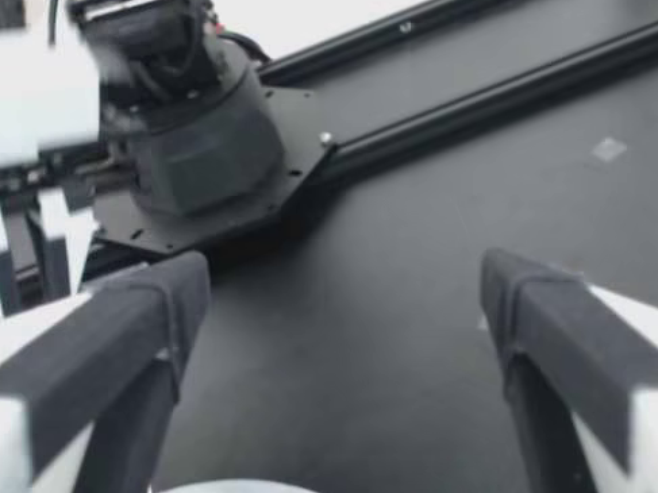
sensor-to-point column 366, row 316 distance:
50.9 cm
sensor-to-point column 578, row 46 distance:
65.3 cm
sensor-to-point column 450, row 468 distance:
41.3 cm
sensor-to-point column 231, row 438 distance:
46.7 cm
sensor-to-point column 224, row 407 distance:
48.7 cm
